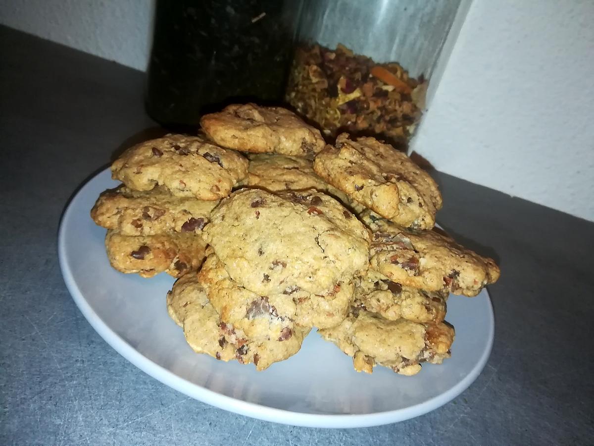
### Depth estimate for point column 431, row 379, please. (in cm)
approx. 27.3 centimeters

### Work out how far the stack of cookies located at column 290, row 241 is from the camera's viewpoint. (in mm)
approx. 262 millimeters

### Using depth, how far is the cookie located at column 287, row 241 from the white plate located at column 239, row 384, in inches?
approx. 2.4 inches

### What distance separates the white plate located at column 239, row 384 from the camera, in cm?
approx. 25.3 centimeters

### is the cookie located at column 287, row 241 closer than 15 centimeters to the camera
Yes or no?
no

